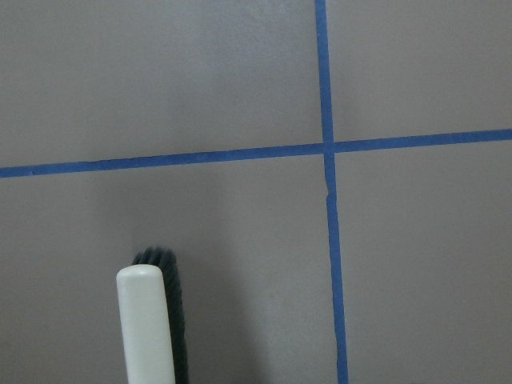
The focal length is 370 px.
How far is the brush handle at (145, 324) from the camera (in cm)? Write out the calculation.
Physical size ~ 3.7 cm
Endpoints: (122, 328), (168, 322)
Apparent size = sqrt((168 - 122)**2 + (328 - 322)**2) = 46 px
Depth = focal length * physical size / apparent size = 370 * 3.7 / 46 = 29.8 cm
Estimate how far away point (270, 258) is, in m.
0.355
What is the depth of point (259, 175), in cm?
35.1
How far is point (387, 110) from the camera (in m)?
0.344
